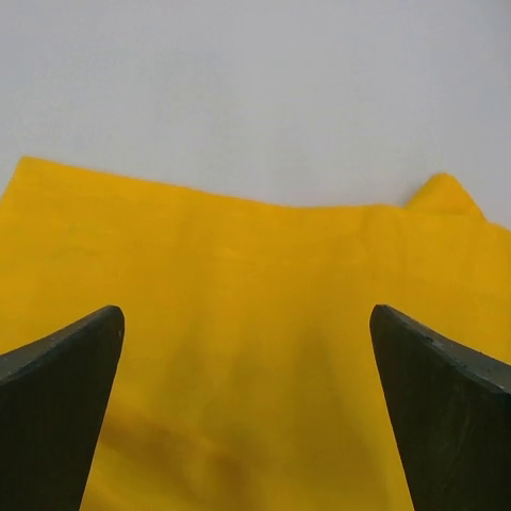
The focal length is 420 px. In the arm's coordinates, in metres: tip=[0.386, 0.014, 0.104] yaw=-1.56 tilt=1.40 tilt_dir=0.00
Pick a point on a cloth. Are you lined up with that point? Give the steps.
Cloth: pixel (248, 399)
Going straight down, the gripper lands at: (243, 375)
Offset right in the picture ≈ 0.003 m
Offset up in the picture ≈ -0.012 m
Picture right, in the arm's axes = (cos(yaw), sin(yaw)) = (cos(-1.56), sin(-1.56)) = (0.011, -1.000)
Picture up, in the arm's axes = (-sin(yaw), cos(yaw)) = (1.000, 0.011)
Move = offset right * picture right + offset up * picture up = 0.003 * (0.011, -1.000) + (-0.012) * (1.000, 0.011) = (-0.012, -0.003) m
New position = tip + move = (0.386, 0.014) + (-0.012, -0.003) = (0.374, 0.011) m
Distance to move = sqrt((-0.012)^2 + (-0.003)^2) = 0.012 m
Lined up (within 0.02 m)? 0.012 < 0.02, so yes
